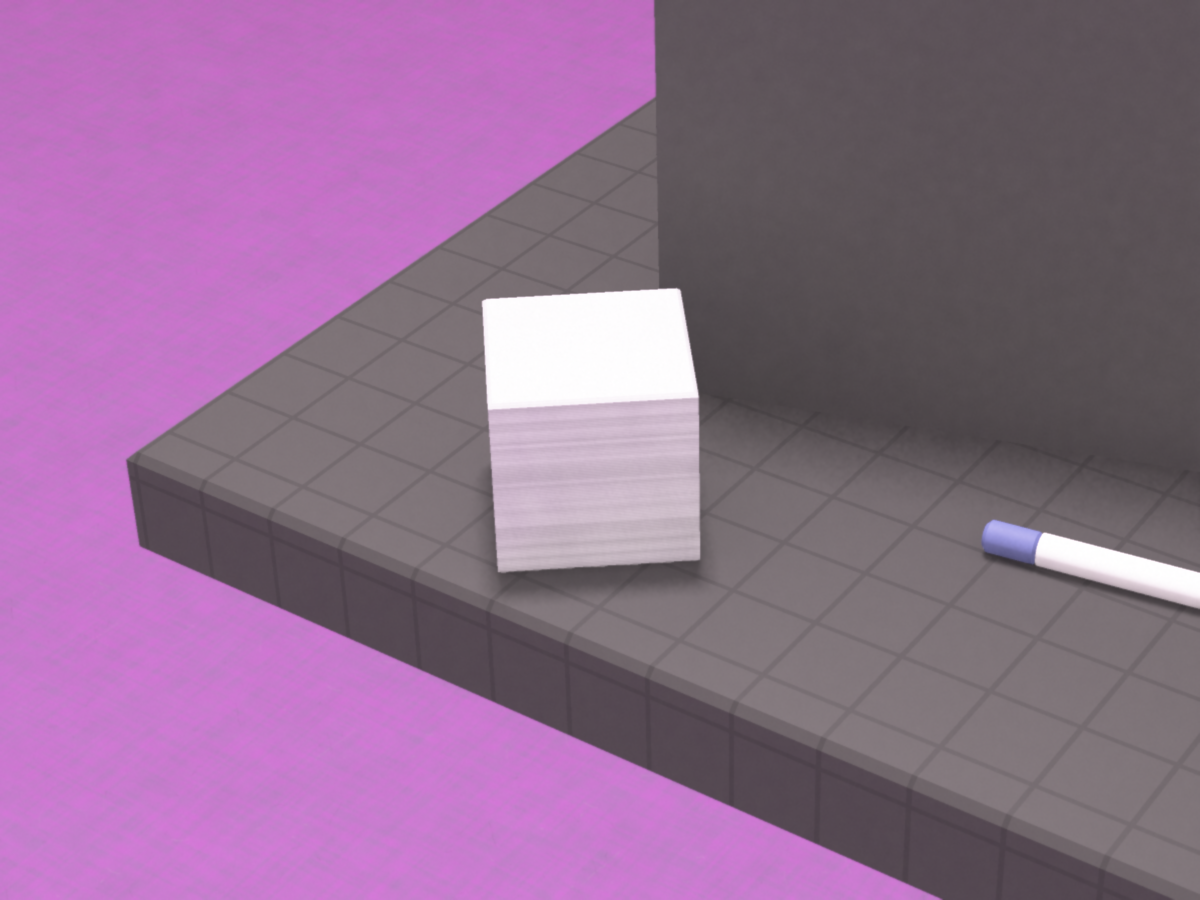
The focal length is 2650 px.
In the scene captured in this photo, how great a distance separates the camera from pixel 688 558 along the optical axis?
23.43 inches

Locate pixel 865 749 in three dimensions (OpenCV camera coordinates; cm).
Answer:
(5.4, 6.1, 54.2)

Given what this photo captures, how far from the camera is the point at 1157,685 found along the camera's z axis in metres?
0.556

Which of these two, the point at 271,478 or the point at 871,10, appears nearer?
the point at 871,10

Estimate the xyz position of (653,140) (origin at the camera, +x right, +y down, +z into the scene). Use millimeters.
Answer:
(15, -89, 765)

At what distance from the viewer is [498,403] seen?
0.570m

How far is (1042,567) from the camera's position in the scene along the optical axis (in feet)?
1.939

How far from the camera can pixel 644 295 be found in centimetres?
60.5

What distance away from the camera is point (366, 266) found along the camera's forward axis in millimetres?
2161

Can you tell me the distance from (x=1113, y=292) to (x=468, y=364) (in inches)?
6.47

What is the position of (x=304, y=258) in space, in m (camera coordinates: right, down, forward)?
(-0.242, -0.157, 2.175)

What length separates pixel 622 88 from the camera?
7.925ft

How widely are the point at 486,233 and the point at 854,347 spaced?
134mm

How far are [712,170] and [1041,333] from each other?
0.279 feet

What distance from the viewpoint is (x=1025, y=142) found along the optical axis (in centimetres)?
58.8

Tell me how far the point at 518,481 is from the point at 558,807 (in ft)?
3.458

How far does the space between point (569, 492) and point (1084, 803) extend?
13.2 centimetres

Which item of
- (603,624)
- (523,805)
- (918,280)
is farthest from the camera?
(523,805)

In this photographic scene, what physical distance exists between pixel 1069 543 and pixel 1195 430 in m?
0.051

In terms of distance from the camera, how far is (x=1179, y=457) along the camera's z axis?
620 millimetres

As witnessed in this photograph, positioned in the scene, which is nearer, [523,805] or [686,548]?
[686,548]

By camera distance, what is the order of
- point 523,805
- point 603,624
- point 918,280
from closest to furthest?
point 603,624, point 918,280, point 523,805
